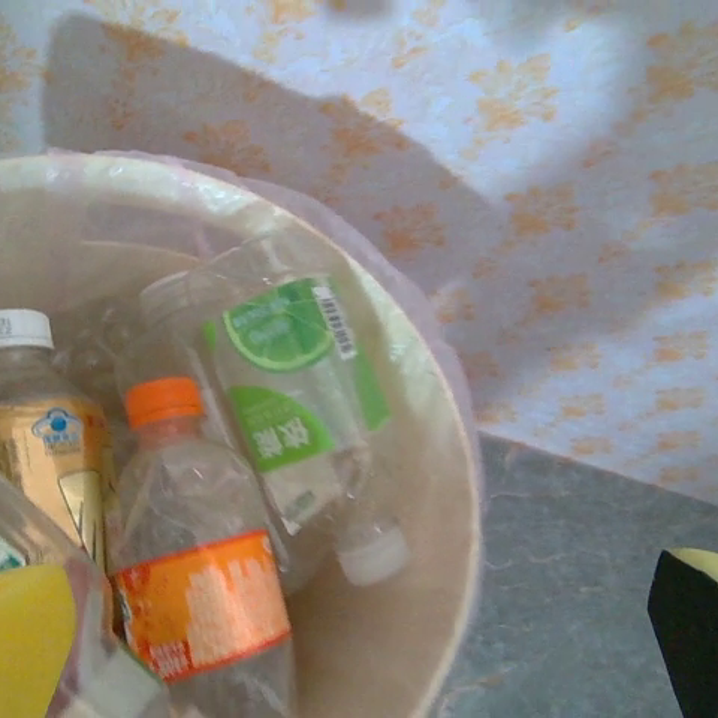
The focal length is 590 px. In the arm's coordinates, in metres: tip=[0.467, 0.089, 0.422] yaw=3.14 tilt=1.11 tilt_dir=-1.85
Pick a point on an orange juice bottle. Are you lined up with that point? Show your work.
Orange juice bottle: pixel (195, 576)
Where the gripper would land if lowered straight down: (163, 669)
Offset right in the image ≈ 0.004 m
Offset up in the image ≈ 0.029 m
Image right, in the arm's axes = (cos(yaw), sin(yaw)) = (cos(3.14), sin(3.14)) = (-1.000, 0.002)
Image up, in the arm's axes = (-sin(yaw), cos(yaw)) = (-0.002, -1.000)
Move = offset right × image right + offset up × image up = 0.004 × (-1.000, 0.002) + 0.029 × (-0.002, -1.000) = (-0.004, -0.029) m
New position = tip + move = (0.467, 0.089) + (-0.004, -0.029) = (0.463, 0.060) m
Distance to move = √((-0.004)² + (-0.029)²) = 0.029 m
Lined up (within 0.02 m)? 0.029 ≥ 0.02, so no
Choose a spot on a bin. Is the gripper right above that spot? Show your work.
Bin: pixel (45, 232)
Where the gripper would land if lowered straight down: (163, 669)
Offset right in the image ≈ -0.083 m
Offset up in the image ≈ 0.173 m
Image right, in the arm's axes = (cos(yaw), sin(yaw)) = (cos(3.14), sin(3.14)) = (-1.000, 0.002)
Image up, in the arm's axes = (-sin(yaw), cos(yaw)) = (-0.002, -1.000)
Move = offset right × image right + offset up × image up = -0.083 × (-1.000, 0.002) + 0.173 × (-0.002, -1.000) = (0.083, -0.173) m
New position = tip + move = (0.467, 0.089) + (0.083, -0.173) = (0.550, -0.084) m
Distance to move = √(0.083² + (-0.173)²) = 0.192 m
Lined up (within 0.02 m)? 0.192 ≥ 0.02, so no
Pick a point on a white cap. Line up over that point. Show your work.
White cap: pixel (5, 328)
Where the gripper would land if lowered straight down: (163, 669)
Offset right in the image ≈ -0.084 m
Offset up in the image ≈ 0.119 m
Image right, in the arm's axes = (cos(yaw), sin(yaw)) = (cos(3.14), sin(3.14)) = (-1.000, 0.002)
Image up, in the arm's axes = (-sin(yaw), cos(yaw)) = (-0.002, -1.000)
Move = offset right × image right + offset up × image up = -0.084 × (-1.000, 0.002) + 0.119 × (-0.002, -1.000) = (0.084, -0.119) m
New position = tip + move = (0.467, 0.089) + (0.084, -0.119) = (0.551, -0.030) m
Distance to move = √(0.084² + (-0.119)²) = 0.146 m
Lined up to begin with (within 0.02 m)? 0.146 ≥ 0.02, so no
